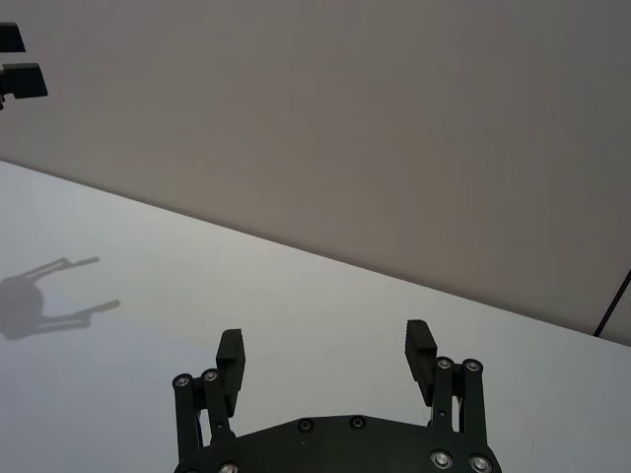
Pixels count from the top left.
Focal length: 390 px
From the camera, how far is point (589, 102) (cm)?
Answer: About 31.6 centimetres from the camera.
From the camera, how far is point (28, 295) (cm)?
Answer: About 35.9 centimetres from the camera.
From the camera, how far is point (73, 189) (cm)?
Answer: About 56.1 centimetres from the camera.
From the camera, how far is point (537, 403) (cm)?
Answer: About 30.5 centimetres from the camera.
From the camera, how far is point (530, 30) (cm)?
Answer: About 31.0 centimetres from the camera.
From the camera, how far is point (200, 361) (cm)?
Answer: About 31.1 centimetres from the camera.
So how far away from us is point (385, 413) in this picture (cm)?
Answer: It's 28.5 centimetres away.
